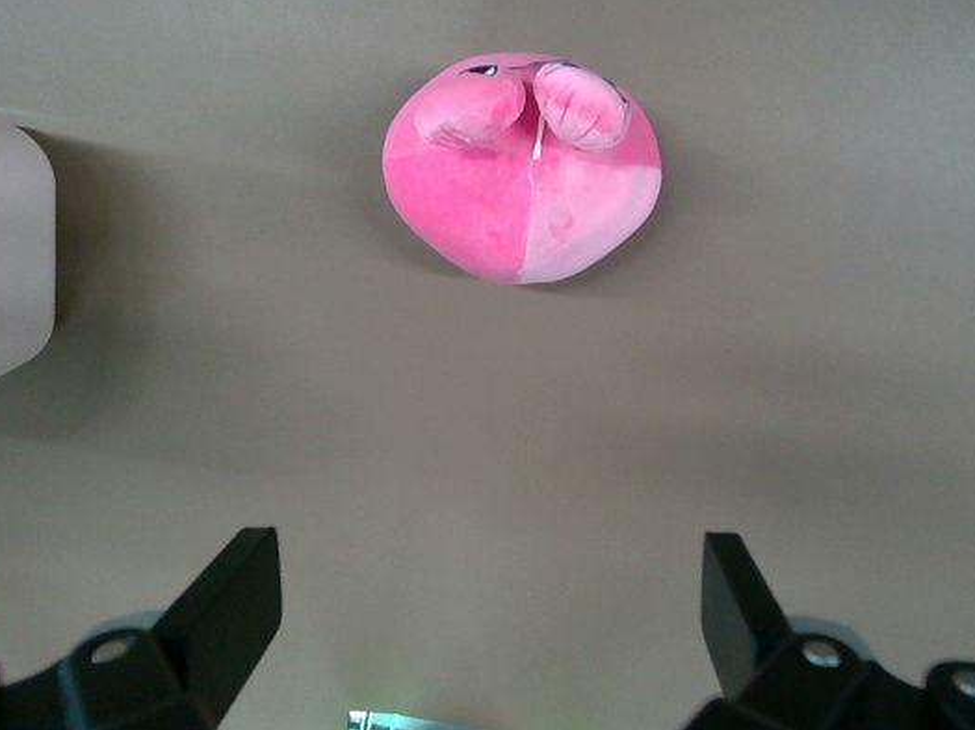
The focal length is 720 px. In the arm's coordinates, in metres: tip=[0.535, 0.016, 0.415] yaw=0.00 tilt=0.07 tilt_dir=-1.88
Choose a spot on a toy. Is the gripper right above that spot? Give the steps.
Toy: pixel (524, 173)
Spot straight below the gripper: (539, 269)
Error right in the picture ~ -0.004 m
Error up in the picture ~ 0.080 m
Picture right, in the arm's axes = (cos(yaw), sin(yaw)) = (cos(0.00), sin(0.00)) = (1.000, 0.000)
Picture up, in the arm's axes = (-sin(yaw), cos(yaw)) = (0.000, 1.000)
Move = error right * picture right + error up * picture up = -0.004 * (1.000, 0.000) + 0.080 * (0.000, 1.000) = (-0.004, 0.080) m
Goal = tip + move = (0.535, 0.016) + (-0.004, 0.080) = (0.531, 0.096) m
Distance to move = sqrt((-0.004)**2 + 0.080**2) = 0.080 m
Lined up (within 0.02 m)? 0.080 >= 0.02, so no
